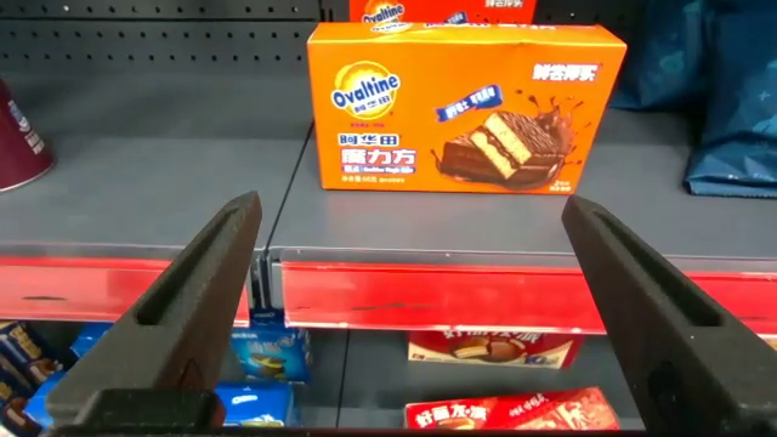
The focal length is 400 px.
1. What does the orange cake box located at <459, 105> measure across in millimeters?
105 mm
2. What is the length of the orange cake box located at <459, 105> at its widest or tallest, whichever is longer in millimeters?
176 mm
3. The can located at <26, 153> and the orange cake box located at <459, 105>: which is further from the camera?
the can
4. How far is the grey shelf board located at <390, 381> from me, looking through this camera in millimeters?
629 mm
